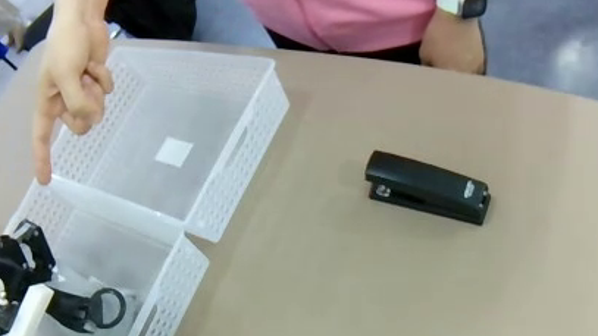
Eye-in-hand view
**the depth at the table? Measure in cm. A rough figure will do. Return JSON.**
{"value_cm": 47}

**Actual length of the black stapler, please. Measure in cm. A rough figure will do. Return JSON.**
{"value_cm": 12}

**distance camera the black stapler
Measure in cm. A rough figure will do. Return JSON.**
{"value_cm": 47}

